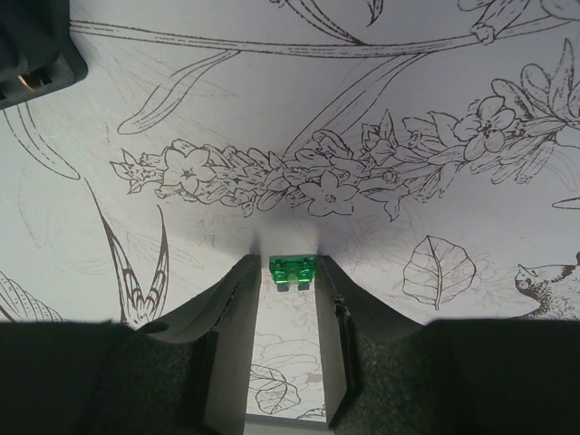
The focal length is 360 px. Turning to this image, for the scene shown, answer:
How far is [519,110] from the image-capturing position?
0.115 m

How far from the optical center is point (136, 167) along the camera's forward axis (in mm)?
122

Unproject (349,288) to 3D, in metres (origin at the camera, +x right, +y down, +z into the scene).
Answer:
(0.016, 0.020, 0.103)

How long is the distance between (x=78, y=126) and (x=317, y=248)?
0.096m

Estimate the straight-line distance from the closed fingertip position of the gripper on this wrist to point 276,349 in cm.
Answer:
6.8

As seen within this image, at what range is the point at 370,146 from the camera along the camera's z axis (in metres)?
0.121

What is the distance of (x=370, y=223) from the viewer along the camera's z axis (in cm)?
14.1

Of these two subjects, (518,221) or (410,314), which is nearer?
(518,221)

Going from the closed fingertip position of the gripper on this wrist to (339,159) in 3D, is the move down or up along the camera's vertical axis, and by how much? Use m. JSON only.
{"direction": "up", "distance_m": 0.039}

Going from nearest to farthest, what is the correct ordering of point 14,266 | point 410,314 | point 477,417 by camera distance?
point 477,417
point 14,266
point 410,314

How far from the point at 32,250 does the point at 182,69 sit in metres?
0.102

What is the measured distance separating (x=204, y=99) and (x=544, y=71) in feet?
0.341

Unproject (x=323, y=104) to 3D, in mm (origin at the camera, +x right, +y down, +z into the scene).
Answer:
(10, -36, 111)

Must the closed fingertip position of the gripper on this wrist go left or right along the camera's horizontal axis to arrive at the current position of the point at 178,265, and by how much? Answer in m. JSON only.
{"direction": "left", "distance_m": 0.043}

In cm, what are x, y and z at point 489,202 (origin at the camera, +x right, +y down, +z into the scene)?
(7.6, -0.7, 13.7)

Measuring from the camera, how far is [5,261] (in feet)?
0.482

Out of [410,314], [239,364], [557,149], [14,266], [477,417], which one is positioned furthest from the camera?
[410,314]

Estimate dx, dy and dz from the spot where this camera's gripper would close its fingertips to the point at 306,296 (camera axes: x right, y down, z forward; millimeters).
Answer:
(12, 18, 18)

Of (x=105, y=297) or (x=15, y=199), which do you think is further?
(x=105, y=297)

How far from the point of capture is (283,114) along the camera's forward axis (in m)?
0.113

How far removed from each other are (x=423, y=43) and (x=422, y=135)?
29 millimetres

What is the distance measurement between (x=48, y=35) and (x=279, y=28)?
0.059 m

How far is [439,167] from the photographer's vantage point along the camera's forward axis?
4.98 inches

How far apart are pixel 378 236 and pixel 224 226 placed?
0.062m

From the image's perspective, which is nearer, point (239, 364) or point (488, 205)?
point (239, 364)

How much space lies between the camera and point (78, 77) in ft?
0.327

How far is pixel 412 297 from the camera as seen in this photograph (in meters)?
0.170
